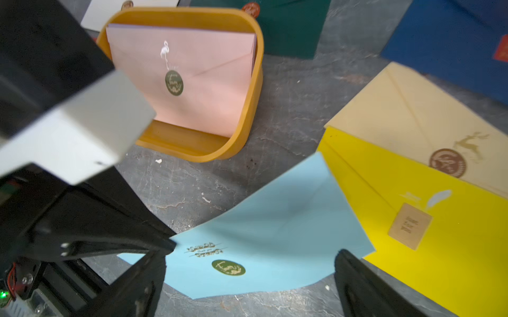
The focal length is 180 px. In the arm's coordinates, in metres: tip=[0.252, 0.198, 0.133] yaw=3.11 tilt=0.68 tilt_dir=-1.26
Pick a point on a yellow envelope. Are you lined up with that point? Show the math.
Yellow envelope: pixel (454, 246)
Where the gripper would land if lowered straight down: (278, 220)
Gap right in the image ≈ 0.169 m
Gap up in the image ≈ -0.015 m
Image right, in the arm's axes = (cos(yaw), sin(yaw)) = (cos(3.11), sin(3.11)) = (-1.000, 0.032)
Image up, in the arm's axes = (-sin(yaw), cos(yaw)) = (-0.032, -1.000)
Move = gap right · image right + gap up · image up = 0.169 · (-1.000, 0.032) + (-0.015) · (-0.032, -1.000) = (-0.169, 0.020) m
Target = tip + move = (0.252, 0.198) + (-0.169, 0.020) = (0.083, 0.218) m
Length of the move = √((-0.169)² + 0.020²) = 0.170 m
Lined up (within 0.02 m)? 0.170 ≥ 0.02, so no
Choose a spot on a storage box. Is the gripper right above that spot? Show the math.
Storage box: pixel (251, 89)
Where the gripper would land if lowered straight down: (278, 220)
Gap right in the image ≈ -0.017 m
Gap up in the image ≈ 0.128 m
Image right, in the arm's axes = (cos(yaw), sin(yaw)) = (cos(3.11), sin(3.11)) = (-1.000, 0.032)
Image up, in the arm's axes = (-sin(yaw), cos(yaw)) = (-0.032, -1.000)
Move = gap right · image right + gap up · image up = -0.017 · (-1.000, 0.032) + 0.128 · (-0.032, -1.000) = (0.013, -0.129) m
Target = tip + move = (0.252, 0.198) + (0.013, -0.129) = (0.265, 0.069) m
Length of the move = √(0.013² + (-0.129)²) = 0.130 m
Lined up (within 0.02 m)? 0.130 ≥ 0.02, so no
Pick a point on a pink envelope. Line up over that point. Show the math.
Pink envelope: pixel (192, 83)
Where the gripper would land if lowered straight down: (278, 220)
Gap right in the image ≈ -0.103 m
Gap up in the image ≈ 0.163 m
Image right, in the arm's axes = (cos(yaw), sin(yaw)) = (cos(3.11), sin(3.11)) = (-1.000, 0.032)
Image up, in the arm's axes = (-sin(yaw), cos(yaw)) = (-0.032, -1.000)
Move = gap right · image right + gap up · image up = -0.103 · (-1.000, 0.032) + 0.163 · (-0.032, -1.000) = (0.098, -0.166) m
Target = tip + move = (0.252, 0.198) + (0.098, -0.166) = (0.350, 0.032) m
Length of the move = √(0.098² + (-0.166)²) = 0.193 m
Already lined up (within 0.02 m)? 0.193 ≥ 0.02, so no
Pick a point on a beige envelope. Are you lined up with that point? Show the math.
Beige envelope: pixel (412, 115)
Where the gripper would land if lowered straight down: (278, 220)
Gap right in the image ≈ 0.150 m
Gap up in the image ≈ 0.112 m
Image right, in the arm's axes = (cos(yaw), sin(yaw)) = (cos(3.11), sin(3.11)) = (-1.000, 0.032)
Image up, in the arm's axes = (-sin(yaw), cos(yaw)) = (-0.032, -1.000)
Move = gap right · image right + gap up · image up = 0.150 · (-1.000, 0.032) + 0.112 · (-0.032, -1.000) = (-0.154, -0.107) m
Target = tip + move = (0.252, 0.198) + (-0.154, -0.107) = (0.098, 0.091) m
Length of the move = √((-0.154)² + (-0.107)²) = 0.188 m
Lined up (within 0.02 m)? 0.188 ≥ 0.02, so no
